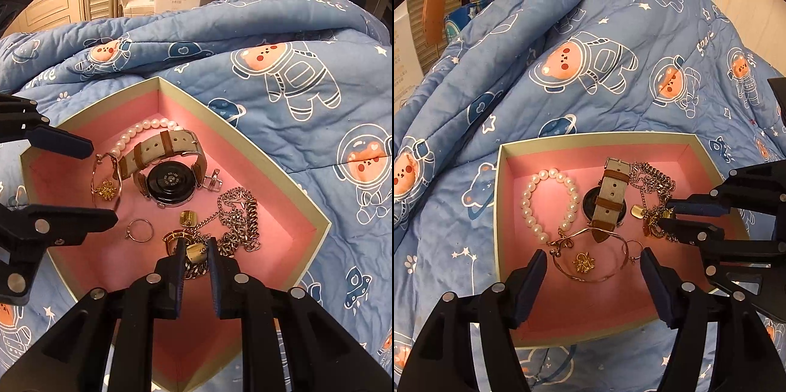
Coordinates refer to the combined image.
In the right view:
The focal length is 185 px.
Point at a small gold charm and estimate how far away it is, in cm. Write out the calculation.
Location: (584, 262)
Edge pixels: (583, 252), (584, 273)
Size in pixels = sqrt((584 - 583)**2 + (273 - 252)**2) = 21 px
Real size ~ 1.7 cm
Depth = focal length * real size / size in pixels = 185 * 1.7 / 21 = 15.0 cm
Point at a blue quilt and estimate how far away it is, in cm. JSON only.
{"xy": [595, 75], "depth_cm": 15.7}
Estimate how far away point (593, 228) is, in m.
0.122
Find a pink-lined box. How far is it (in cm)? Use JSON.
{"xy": [595, 140], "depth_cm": 15.6}
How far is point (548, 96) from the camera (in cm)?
16.1
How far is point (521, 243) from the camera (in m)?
0.143
